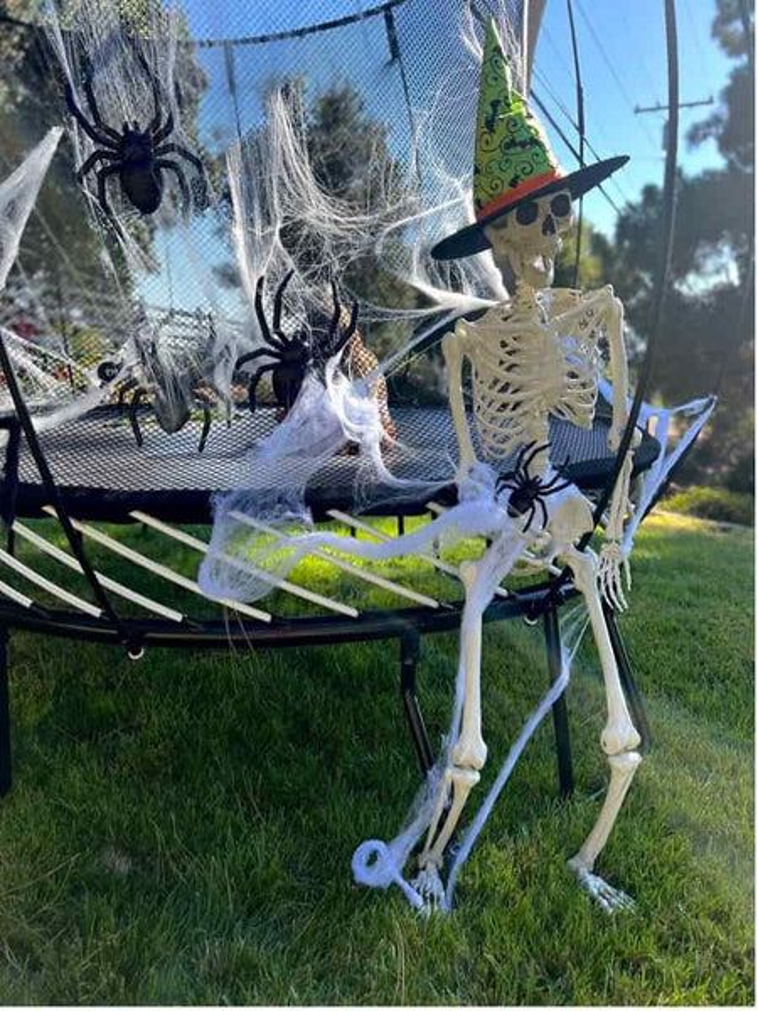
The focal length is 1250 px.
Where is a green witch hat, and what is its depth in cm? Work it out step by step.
Position in the image: (511, 157)
Edge pixels: (487, 248), (492, 19)
Size in pixels = √((492 − 487)² + (248 − 19)²) = 229 px
Actual size ≈ 49.6 cm
Depth = focal length × actual size / size in pixels = 1250 × 49.6 / 229 = 270.7 cm
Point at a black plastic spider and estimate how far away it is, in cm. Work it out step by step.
Position in the image: (133, 152)
Edge pixels: (69, 83), (186, 209)
Size in pixels = √((186 − 69)² + (209 − 83)²) = 172 px
Actual size ≈ 35.2 cm
Depth = focal length × actual size / size in pixels = 1250 × 35.2 / 172 = 255.8 cm
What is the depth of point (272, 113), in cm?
322.1
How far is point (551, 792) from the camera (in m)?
3.370
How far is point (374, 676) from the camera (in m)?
3.935
